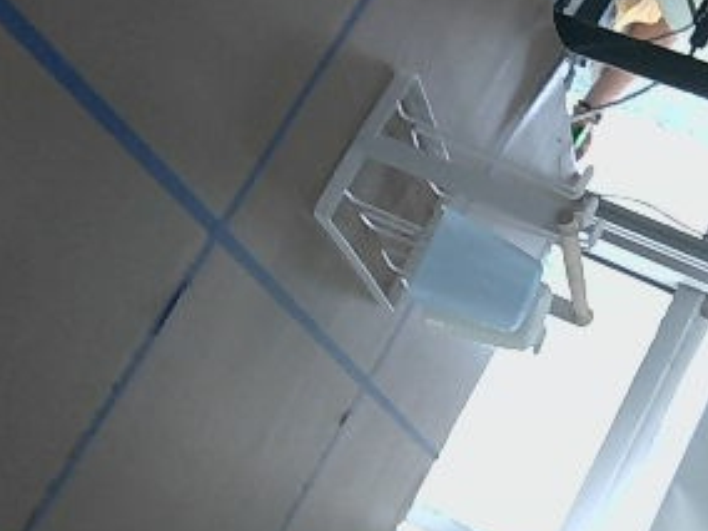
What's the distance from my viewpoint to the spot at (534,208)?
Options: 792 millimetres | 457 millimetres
792 millimetres
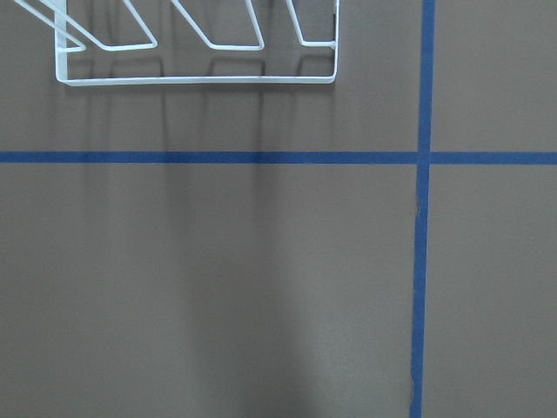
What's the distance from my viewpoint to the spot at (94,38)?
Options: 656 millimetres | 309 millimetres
309 millimetres
